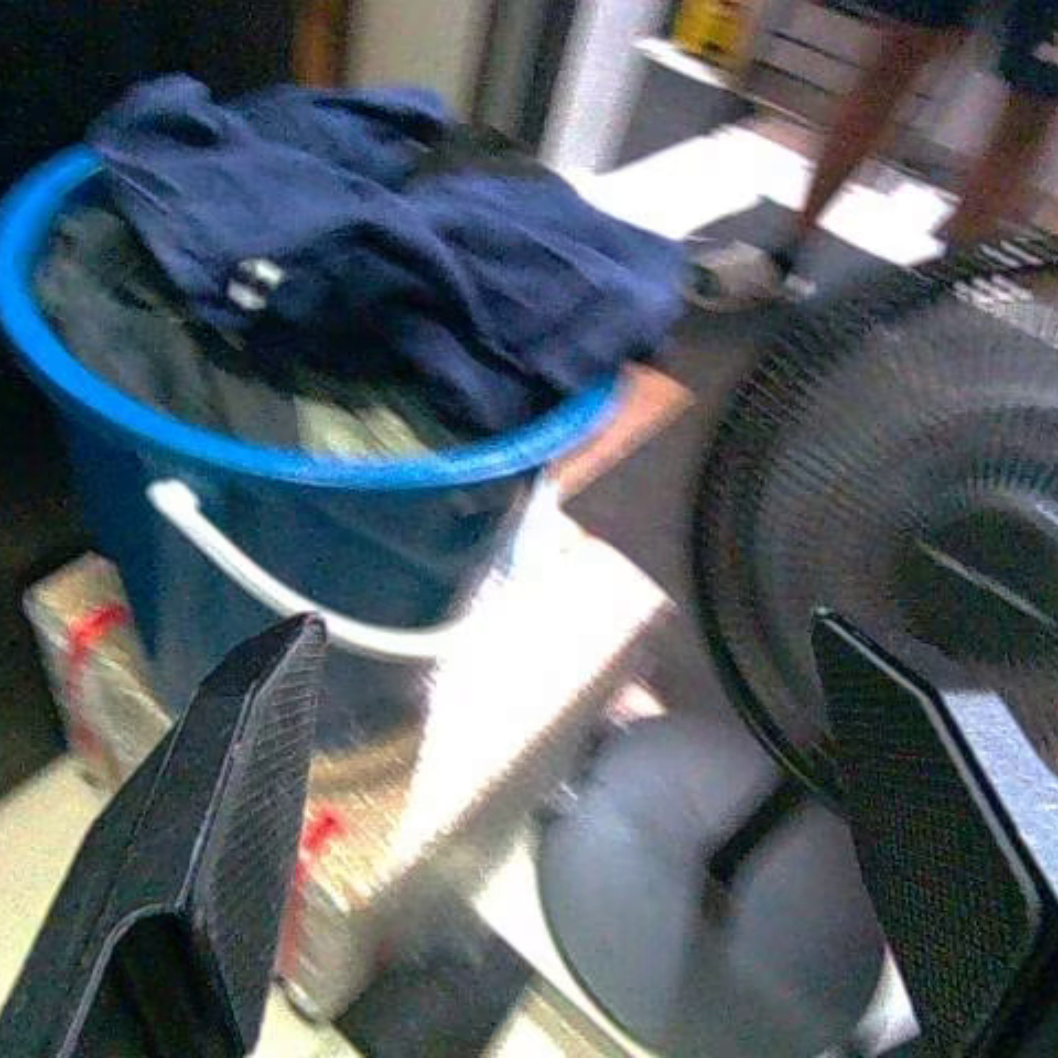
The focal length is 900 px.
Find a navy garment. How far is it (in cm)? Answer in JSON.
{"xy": [503, 285], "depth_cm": 43.7}
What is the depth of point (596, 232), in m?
0.46
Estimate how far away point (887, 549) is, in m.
0.50
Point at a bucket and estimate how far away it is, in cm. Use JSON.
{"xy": [230, 534], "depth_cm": 39.5}
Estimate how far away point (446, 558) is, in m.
0.45
